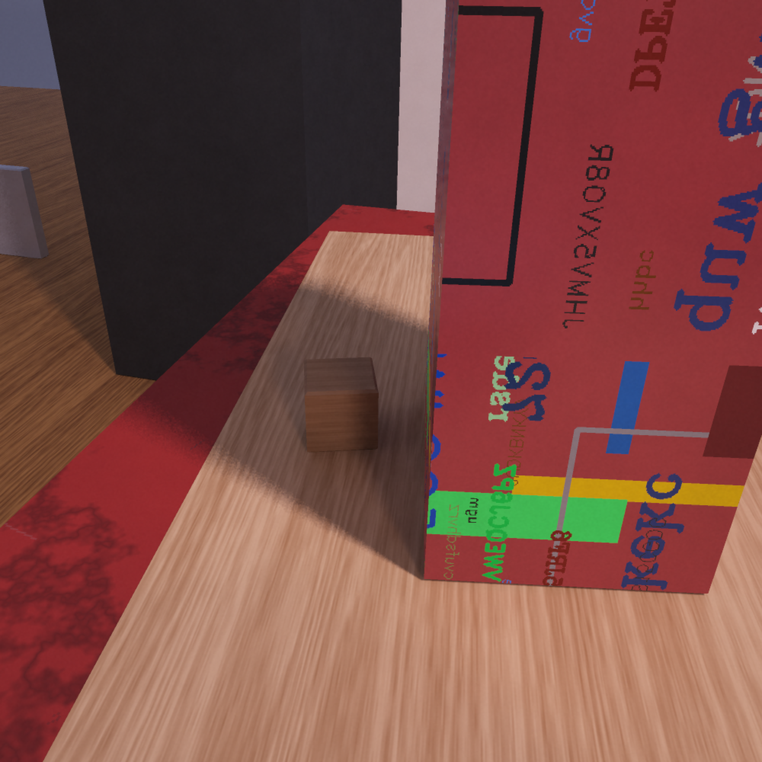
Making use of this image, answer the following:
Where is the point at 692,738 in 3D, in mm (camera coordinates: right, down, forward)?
(60, 69, 138)

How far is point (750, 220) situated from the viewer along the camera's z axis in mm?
125

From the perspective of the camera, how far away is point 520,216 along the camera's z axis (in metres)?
0.126

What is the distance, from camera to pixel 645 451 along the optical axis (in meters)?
0.150

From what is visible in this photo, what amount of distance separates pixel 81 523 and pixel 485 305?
0.402ft

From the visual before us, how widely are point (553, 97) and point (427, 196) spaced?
20.67 inches

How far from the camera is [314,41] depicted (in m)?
1.192

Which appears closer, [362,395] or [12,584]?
[12,584]

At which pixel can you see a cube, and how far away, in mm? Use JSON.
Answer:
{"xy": [340, 405], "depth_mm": 208}

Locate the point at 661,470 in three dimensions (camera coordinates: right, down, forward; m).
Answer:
(0.059, 0.019, 0.152)

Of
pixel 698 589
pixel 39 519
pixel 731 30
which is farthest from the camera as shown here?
pixel 39 519

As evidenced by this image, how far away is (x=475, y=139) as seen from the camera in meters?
0.120

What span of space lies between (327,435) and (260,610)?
6.2 cm

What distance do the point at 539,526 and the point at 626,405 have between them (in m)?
0.035

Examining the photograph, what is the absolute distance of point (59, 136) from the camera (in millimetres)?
3665

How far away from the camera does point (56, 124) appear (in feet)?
12.899

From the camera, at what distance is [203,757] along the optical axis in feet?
0.437

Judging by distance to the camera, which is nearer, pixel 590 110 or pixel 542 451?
pixel 590 110
